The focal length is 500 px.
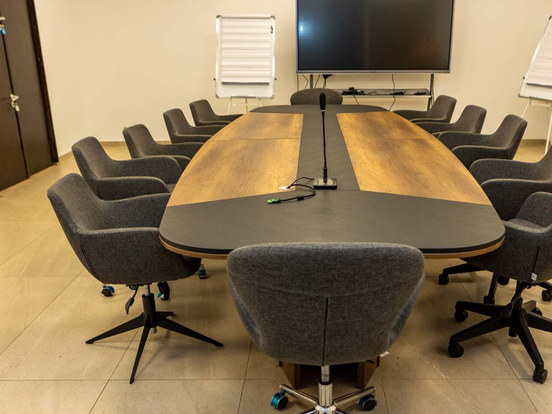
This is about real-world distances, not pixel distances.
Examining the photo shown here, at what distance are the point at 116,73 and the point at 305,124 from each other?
161 inches

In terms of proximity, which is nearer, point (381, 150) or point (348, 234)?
point (348, 234)

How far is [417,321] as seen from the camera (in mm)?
2629

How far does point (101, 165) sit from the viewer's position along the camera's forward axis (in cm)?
318

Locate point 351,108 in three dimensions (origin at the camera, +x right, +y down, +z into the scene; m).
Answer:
(0.78, -1.02, 5.09)

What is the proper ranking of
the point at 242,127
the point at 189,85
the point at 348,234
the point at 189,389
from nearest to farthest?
the point at 348,234 → the point at 189,389 → the point at 242,127 → the point at 189,85

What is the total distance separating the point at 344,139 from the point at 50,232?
245 cm

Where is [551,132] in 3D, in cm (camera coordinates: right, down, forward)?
(390, -106, 675)

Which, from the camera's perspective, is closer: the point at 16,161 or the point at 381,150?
the point at 381,150

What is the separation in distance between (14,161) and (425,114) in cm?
443

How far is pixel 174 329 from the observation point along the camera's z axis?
2.50 m

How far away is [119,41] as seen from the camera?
23.0 ft

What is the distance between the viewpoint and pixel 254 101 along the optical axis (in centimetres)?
732

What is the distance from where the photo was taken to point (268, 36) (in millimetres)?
6388

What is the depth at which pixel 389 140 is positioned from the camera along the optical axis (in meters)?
3.43

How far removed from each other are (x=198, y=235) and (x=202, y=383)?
81 centimetres

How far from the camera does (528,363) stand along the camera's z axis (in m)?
2.25

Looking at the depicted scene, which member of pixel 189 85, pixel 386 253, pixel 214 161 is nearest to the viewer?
pixel 386 253

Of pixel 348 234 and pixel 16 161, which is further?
pixel 16 161

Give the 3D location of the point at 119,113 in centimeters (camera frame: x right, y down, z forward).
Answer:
(-221, -133, 728)

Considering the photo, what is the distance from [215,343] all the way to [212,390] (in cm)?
31

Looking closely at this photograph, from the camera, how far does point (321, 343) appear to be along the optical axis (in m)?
1.48

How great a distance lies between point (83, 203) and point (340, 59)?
4.85 m
